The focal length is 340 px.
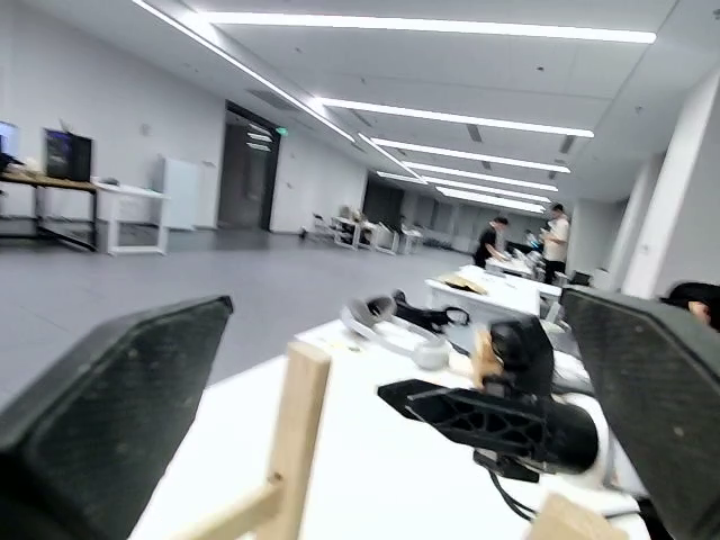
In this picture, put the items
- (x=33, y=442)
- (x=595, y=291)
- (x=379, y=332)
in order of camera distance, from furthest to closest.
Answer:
1. (x=379, y=332)
2. (x=595, y=291)
3. (x=33, y=442)

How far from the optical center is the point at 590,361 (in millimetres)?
85

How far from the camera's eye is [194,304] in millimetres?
80

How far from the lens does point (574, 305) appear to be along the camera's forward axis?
0.090 meters

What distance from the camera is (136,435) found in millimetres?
61

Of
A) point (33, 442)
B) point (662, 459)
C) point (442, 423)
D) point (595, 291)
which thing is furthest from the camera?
point (442, 423)

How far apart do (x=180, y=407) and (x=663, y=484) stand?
98mm

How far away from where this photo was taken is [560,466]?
23.6 centimetres

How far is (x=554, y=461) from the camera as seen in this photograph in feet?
0.772

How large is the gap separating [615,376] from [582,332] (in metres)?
0.015

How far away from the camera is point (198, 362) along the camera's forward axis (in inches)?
3.17

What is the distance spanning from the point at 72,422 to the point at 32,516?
12 mm

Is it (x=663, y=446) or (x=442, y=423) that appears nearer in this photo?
(x=663, y=446)

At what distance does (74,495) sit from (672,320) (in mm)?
101

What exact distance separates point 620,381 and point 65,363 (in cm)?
10.3

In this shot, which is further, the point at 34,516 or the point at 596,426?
the point at 596,426

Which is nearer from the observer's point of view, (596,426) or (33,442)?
(33,442)

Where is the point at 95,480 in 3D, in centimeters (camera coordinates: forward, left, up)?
(5.1, 4.3, -2.9)

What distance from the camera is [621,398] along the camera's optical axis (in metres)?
0.073

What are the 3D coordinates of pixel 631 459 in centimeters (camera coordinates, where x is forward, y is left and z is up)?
(7.2, -5.3, -3.7)

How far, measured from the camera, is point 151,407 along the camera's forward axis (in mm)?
65

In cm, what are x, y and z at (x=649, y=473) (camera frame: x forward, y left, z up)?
(6.7, -5.3, -3.7)
